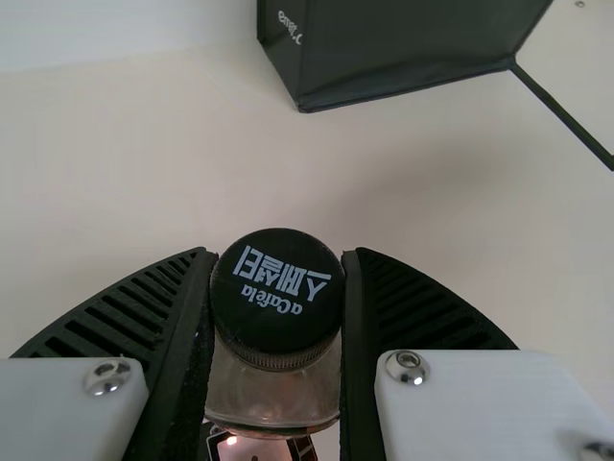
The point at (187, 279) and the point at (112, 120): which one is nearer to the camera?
The point at (187, 279).

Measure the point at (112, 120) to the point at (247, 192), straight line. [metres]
0.152 meters.

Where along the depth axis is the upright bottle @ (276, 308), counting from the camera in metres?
0.103 meters.

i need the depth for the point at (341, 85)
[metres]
0.375 meters.

